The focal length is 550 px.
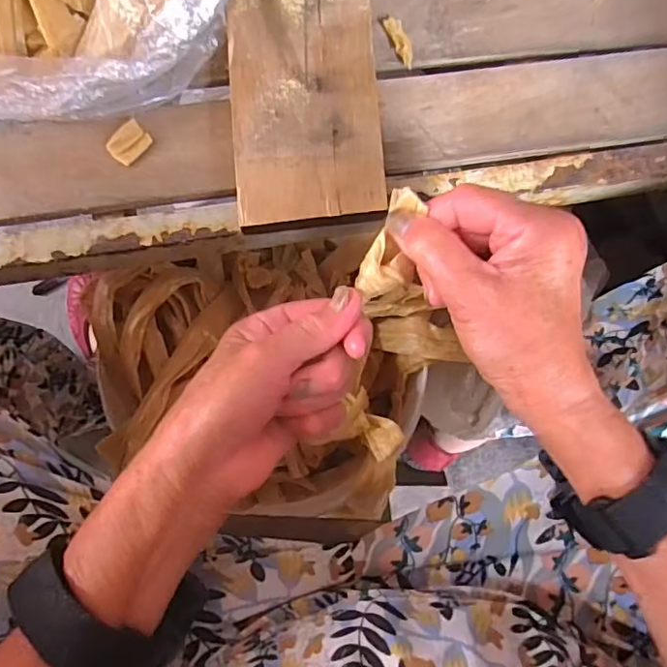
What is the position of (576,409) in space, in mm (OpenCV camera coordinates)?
(101, 32, 226)

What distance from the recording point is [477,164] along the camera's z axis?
34.1cm

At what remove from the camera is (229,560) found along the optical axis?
310 mm

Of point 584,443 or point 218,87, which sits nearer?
point 584,443

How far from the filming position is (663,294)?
376 mm

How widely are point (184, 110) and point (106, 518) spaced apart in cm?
23.8

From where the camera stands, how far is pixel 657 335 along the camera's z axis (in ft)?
1.182

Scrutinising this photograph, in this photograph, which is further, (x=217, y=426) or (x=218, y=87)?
(x=218, y=87)

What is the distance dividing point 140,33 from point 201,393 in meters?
0.215

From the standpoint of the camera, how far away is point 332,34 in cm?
32.4

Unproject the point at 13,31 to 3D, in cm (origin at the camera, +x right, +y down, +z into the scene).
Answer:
(-18.3, -17.2, 31.1)

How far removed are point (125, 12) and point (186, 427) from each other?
0.236 meters

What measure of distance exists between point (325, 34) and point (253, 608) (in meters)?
0.328

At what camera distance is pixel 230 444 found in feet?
0.783

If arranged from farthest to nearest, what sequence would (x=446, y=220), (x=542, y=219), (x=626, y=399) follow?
1. (x=626, y=399)
2. (x=446, y=220)
3. (x=542, y=219)

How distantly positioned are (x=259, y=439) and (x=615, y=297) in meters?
0.325

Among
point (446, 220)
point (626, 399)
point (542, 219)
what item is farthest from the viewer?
point (626, 399)

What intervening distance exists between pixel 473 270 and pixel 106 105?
23.1 centimetres

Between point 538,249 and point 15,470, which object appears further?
point 15,470

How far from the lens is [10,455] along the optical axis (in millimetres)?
280

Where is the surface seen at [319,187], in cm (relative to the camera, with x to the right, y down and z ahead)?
(-0.8, -8.4, 31.2)

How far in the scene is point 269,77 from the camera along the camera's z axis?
317 mm

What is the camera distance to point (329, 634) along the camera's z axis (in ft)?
0.831
